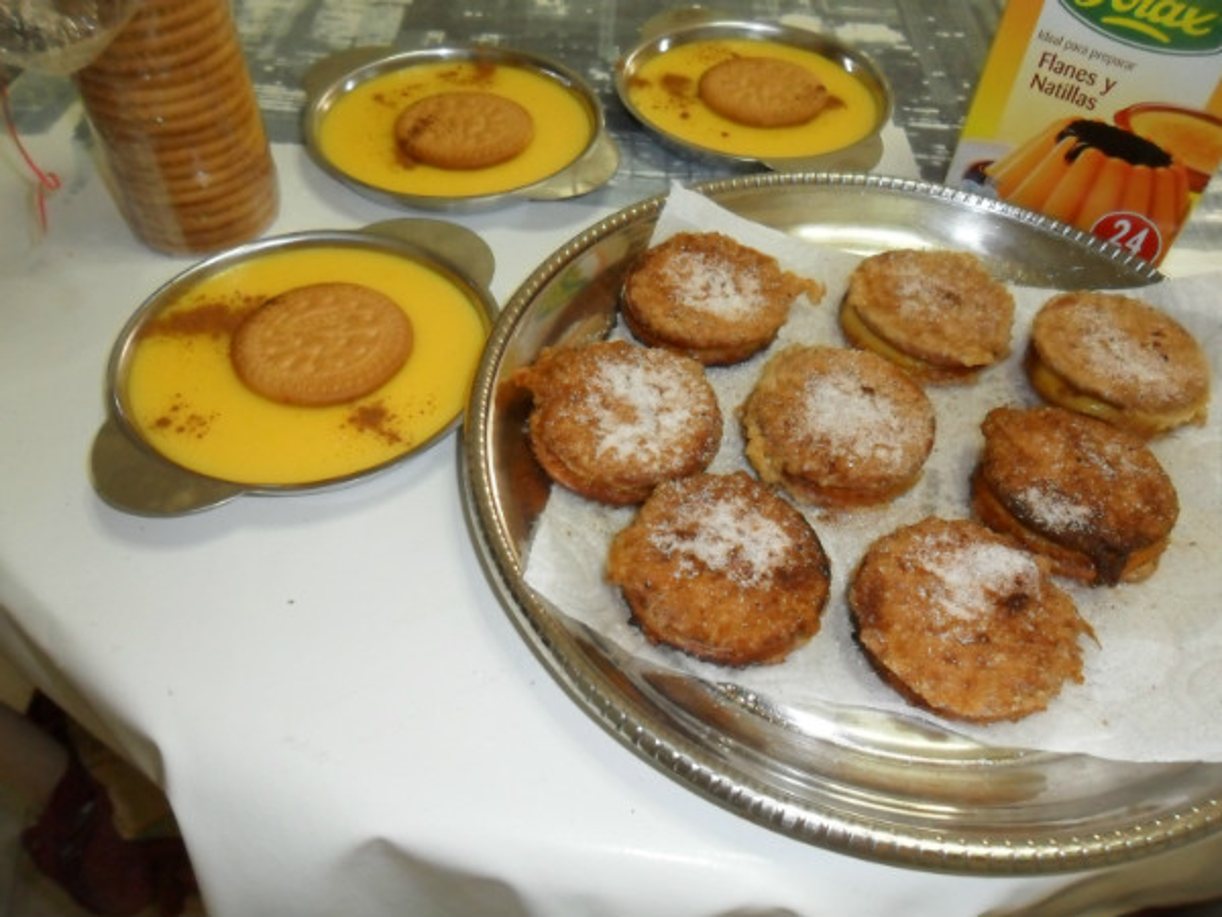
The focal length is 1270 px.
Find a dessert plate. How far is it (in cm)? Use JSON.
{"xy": [257, 424], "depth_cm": 42.3}
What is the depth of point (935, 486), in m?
0.432
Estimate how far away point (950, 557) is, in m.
0.386
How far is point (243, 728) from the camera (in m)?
0.348
